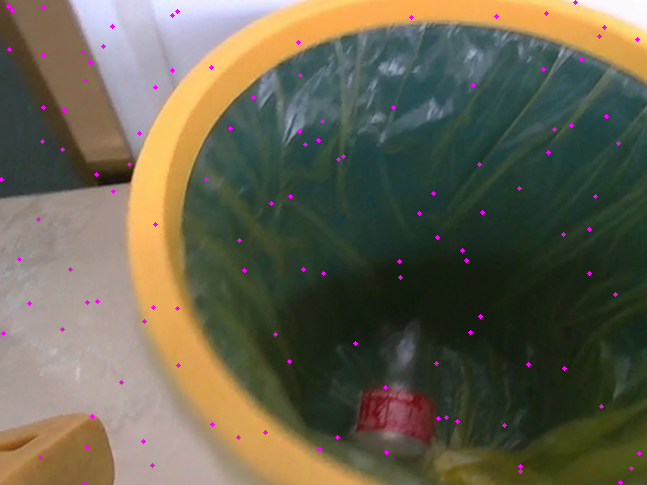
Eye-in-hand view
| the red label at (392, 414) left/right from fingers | 0.4 cm right. |
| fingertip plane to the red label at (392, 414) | 23.5 cm. |
